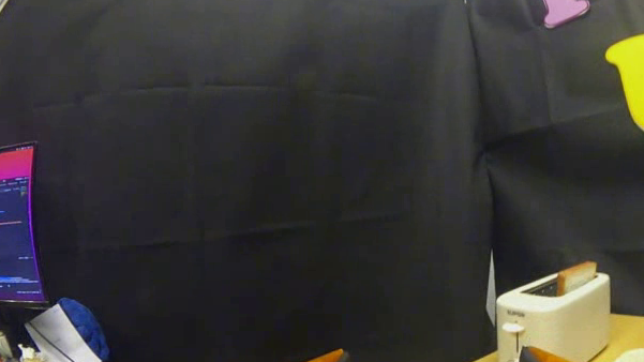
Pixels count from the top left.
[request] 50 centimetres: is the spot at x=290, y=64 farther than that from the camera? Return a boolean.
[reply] True
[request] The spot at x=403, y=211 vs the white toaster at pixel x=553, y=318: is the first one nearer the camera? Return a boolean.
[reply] False
